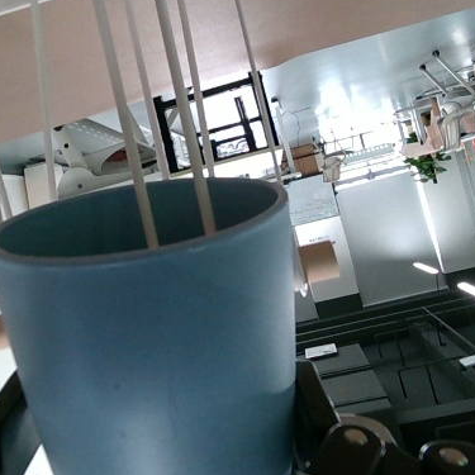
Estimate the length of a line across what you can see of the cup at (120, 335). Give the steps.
Physical size ≈ 6.4 cm
Edge pixels: (10, 339), (294, 331)
Size in the image = √((294 - 10)² + (339 - 331)²) = 284 px
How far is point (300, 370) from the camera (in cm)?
14.3
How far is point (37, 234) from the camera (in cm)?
13.9
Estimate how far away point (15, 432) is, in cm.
12.6
